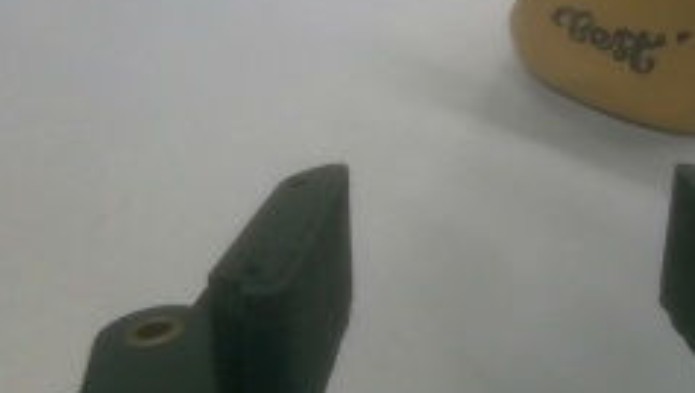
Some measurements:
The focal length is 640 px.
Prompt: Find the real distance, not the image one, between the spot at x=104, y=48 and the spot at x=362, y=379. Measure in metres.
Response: 0.173 m

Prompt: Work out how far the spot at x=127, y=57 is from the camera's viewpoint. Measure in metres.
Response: 0.253 m

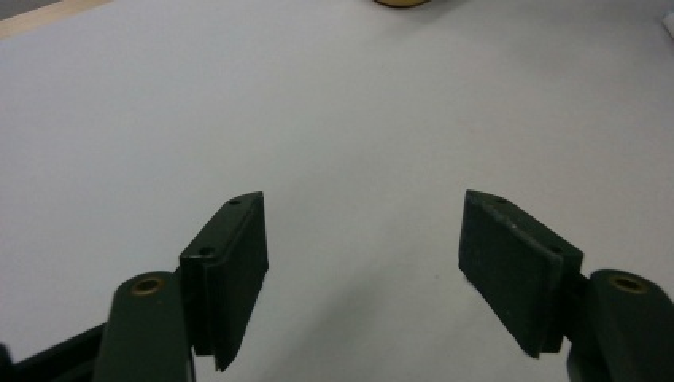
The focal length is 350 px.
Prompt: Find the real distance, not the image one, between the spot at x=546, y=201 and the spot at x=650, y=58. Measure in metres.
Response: 0.158 m

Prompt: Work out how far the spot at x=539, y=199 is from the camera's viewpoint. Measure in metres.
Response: 0.166 m

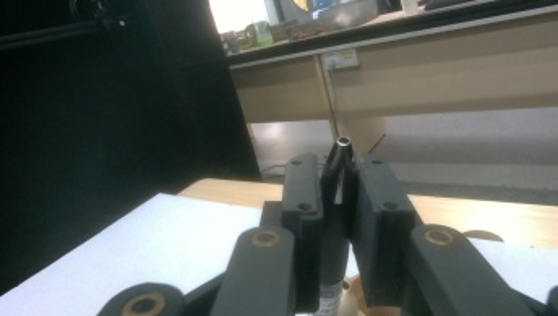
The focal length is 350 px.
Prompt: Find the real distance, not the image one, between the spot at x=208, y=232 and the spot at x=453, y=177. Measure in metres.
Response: 1.497 m

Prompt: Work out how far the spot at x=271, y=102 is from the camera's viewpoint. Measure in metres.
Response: 1.962 m

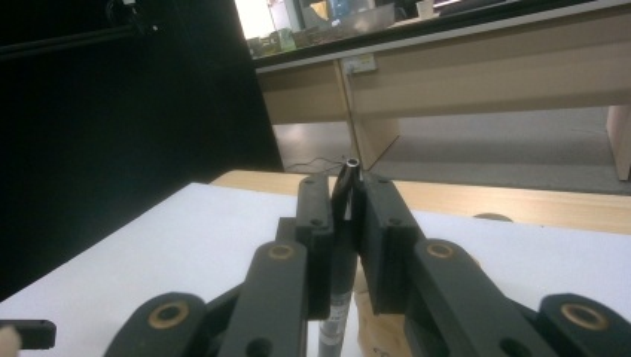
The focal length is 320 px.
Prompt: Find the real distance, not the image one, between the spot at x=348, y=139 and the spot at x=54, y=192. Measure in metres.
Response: 1.847 m

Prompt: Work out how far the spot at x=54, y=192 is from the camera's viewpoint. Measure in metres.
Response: 1.057 m

